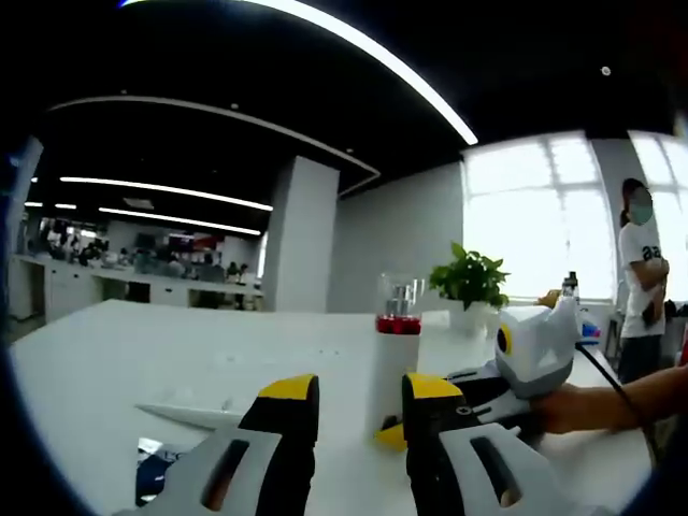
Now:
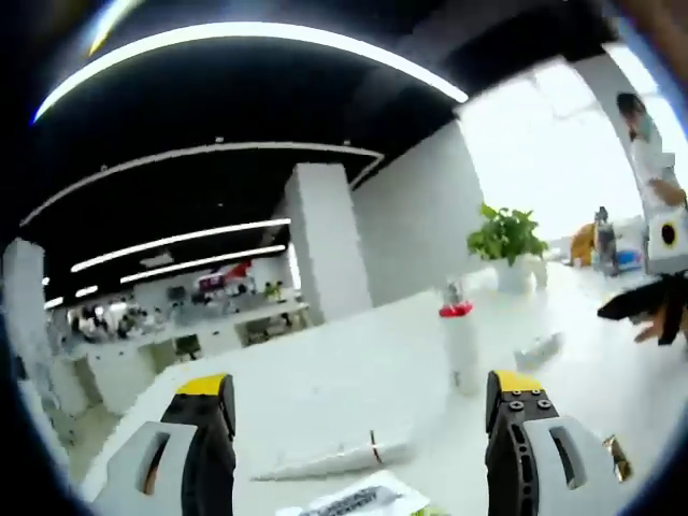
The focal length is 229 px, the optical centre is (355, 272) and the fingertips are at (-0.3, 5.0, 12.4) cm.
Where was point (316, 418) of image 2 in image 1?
[222, 379]
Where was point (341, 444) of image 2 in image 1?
[226, 403]
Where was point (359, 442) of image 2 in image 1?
[241, 409]
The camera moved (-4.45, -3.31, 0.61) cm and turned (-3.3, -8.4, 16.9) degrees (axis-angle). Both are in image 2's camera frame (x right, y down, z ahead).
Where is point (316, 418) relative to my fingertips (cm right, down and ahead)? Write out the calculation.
Match in image 1: (222, 379)
Lens distortion: too large to triangulate
Depth by eye ≈ 28.2 cm
Right of the camera ≈ -5.6 cm
Down from the camera ≈ 21.5 cm
Offset = (right, down, depth) - fingertips = (-5.6, 21.5, 28.2) - (-0.3, 5.0, 12.4) = (-5.3, 16.5, 15.8) cm
Between the fingers? no
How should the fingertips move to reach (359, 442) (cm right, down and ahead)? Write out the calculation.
Match in image 1: (241, 409)
Lens distortion: too large to triangulate
Depth by eye ≈ 19.0 cm
Right of the camera ≈ 0.5 cm
Down from the camera ≈ 17.8 cm
Offset = (right, down, depth) - fingertips = (0.5, 17.8, 19.0) - (-0.3, 5.0, 12.4) = (0.8, 12.8, 6.6) cm
Between the fingers? no
